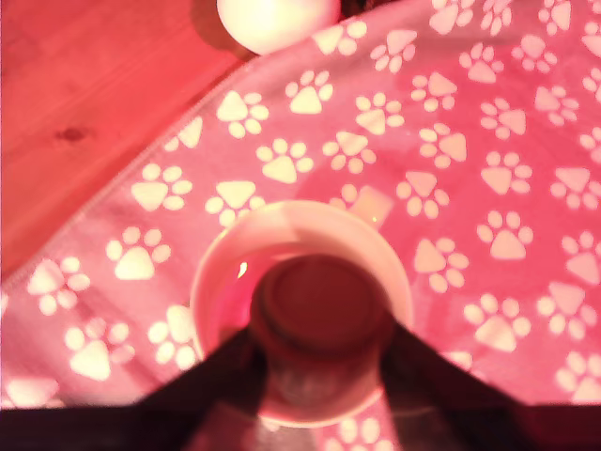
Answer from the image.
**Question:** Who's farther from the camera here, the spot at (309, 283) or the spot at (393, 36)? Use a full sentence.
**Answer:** Seen from the camera, of the spot at (309, 283) and the spot at (393, 36) the further one is the spot at (393, 36).

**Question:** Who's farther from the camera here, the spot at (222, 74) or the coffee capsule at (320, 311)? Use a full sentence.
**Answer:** Seen from the camera, of the spot at (222, 74) and the coffee capsule at (320, 311) the further one is the spot at (222, 74).

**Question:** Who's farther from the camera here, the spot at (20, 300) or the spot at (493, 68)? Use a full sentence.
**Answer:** Seen from the camera, of the spot at (20, 300) and the spot at (493, 68) the further one is the spot at (493, 68).

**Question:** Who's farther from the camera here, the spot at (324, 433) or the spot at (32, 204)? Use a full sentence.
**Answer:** Seen from the camera, of the spot at (324, 433) and the spot at (32, 204) the further one is the spot at (32, 204).

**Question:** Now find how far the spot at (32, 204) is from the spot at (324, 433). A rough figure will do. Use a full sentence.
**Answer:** As the crow flies, the spot at (324, 433) to the spot at (32, 204) is 8 inches.

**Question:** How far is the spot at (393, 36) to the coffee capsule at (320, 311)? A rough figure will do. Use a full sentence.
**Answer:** The distance separating the spot at (393, 36) and the coffee capsule at (320, 311) is roughly 9 inches.

